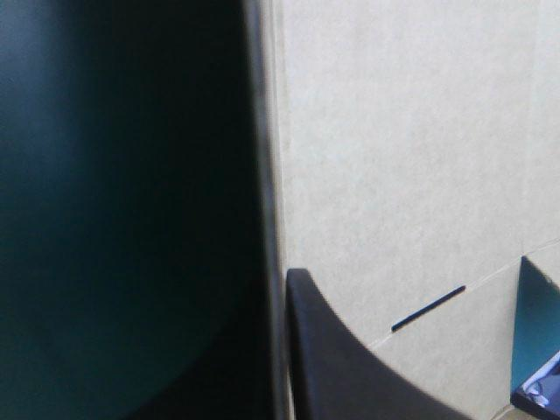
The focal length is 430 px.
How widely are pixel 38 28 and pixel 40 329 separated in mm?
91

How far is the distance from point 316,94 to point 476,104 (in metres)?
0.10

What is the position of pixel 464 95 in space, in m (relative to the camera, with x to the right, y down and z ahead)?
(0.093, -0.046, 0.216)

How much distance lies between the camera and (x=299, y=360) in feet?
0.27

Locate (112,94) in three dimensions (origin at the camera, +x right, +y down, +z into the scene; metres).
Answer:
(-0.051, -0.029, 0.136)

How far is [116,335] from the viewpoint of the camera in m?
0.15

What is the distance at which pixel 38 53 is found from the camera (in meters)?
0.12

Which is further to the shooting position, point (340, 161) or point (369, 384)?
point (340, 161)

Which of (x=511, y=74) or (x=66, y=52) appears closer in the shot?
(x=66, y=52)

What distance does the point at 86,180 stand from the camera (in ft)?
0.45

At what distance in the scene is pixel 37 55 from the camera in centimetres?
12.4

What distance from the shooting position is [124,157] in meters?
0.14

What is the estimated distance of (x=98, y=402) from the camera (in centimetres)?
15.1

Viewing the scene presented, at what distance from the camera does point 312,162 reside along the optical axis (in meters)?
0.18

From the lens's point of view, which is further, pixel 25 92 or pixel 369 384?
pixel 25 92

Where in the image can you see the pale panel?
[394,175]

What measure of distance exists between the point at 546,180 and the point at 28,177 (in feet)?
0.90

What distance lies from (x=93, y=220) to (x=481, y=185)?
0.20 metres
